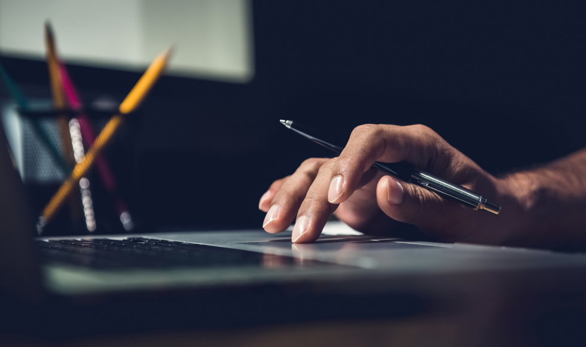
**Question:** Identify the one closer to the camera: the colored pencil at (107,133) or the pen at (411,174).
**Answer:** pen

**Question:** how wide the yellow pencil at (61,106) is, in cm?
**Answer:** 0.6

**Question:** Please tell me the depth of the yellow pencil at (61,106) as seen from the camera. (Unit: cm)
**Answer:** 55.8

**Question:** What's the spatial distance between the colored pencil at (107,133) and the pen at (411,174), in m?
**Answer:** 0.269

